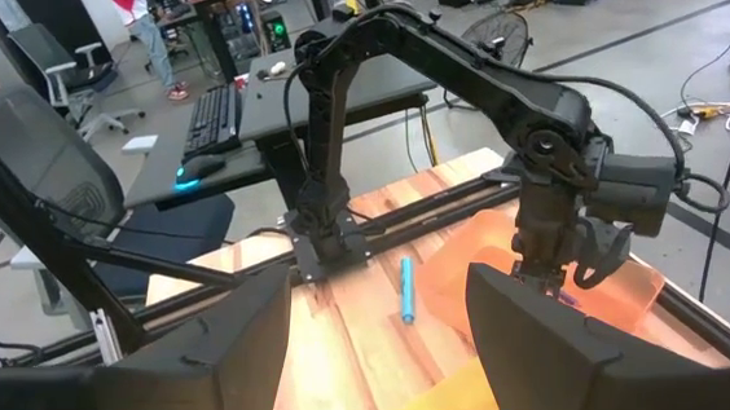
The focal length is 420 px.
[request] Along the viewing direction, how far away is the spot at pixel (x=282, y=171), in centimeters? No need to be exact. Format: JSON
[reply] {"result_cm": 96}
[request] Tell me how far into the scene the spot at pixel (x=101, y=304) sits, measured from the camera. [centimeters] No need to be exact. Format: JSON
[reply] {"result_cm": 61}
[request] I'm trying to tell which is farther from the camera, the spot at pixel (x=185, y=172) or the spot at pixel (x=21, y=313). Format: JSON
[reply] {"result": "spot at pixel (x=21, y=313)"}
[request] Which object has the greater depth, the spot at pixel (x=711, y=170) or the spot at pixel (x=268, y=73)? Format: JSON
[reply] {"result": "spot at pixel (x=711, y=170)"}
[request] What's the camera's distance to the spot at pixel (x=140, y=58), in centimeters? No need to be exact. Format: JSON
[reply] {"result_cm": 514}
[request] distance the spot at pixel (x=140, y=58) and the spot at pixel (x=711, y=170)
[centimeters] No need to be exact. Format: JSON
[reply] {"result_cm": 568}
